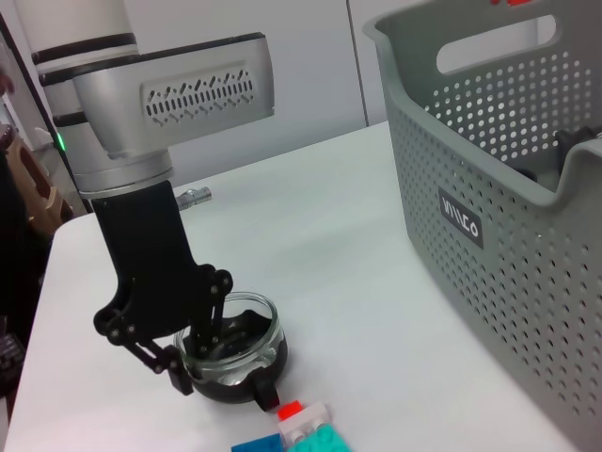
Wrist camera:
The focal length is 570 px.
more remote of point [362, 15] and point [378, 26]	point [362, 15]
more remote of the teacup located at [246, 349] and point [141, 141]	teacup located at [246, 349]
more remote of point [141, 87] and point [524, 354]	point [524, 354]
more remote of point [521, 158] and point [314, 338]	point [521, 158]
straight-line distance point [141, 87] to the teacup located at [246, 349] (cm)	18
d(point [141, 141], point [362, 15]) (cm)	51
